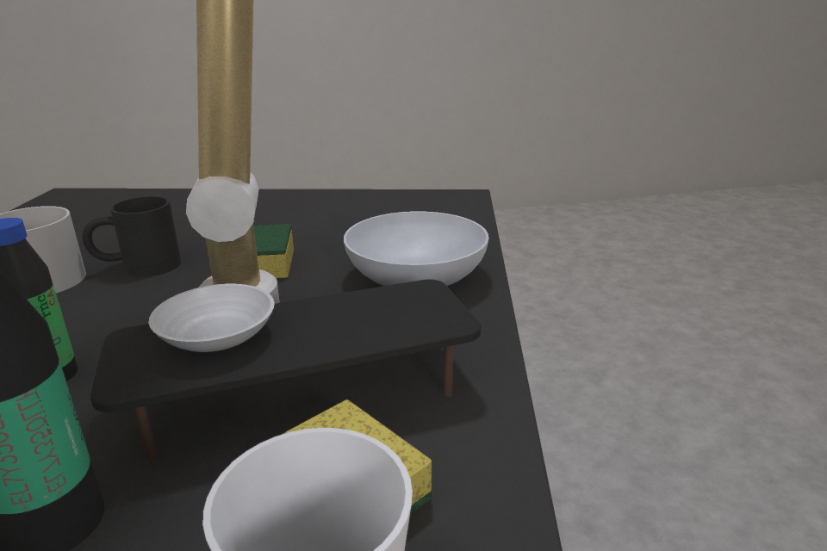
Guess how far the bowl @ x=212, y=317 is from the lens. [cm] Approx. 50.0 cm.
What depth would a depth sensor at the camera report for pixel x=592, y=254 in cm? Approx. 266.1 cm.
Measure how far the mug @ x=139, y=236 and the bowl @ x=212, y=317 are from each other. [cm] Approx. 27.1 cm.
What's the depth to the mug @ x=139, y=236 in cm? Approx. 70.8 cm.
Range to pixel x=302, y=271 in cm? Approx. 73.8 cm.
